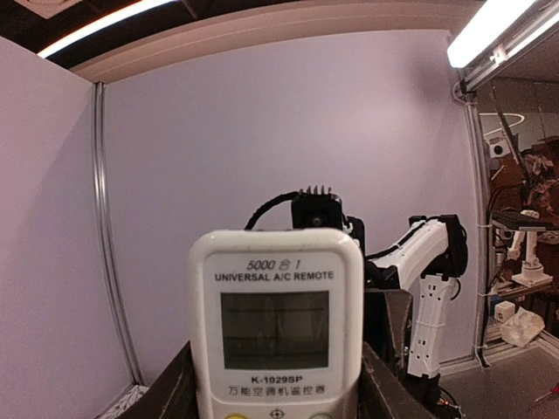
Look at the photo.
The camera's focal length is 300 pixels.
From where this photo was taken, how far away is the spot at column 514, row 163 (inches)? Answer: 22.4 in
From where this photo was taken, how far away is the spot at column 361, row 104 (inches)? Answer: 26.8 in
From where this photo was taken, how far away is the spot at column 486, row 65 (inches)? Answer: 17.8 in
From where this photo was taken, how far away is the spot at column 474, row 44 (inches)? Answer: 16.5 in
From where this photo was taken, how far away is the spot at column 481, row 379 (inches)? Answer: 21.1 in
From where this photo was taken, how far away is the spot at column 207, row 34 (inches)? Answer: 83.6 in
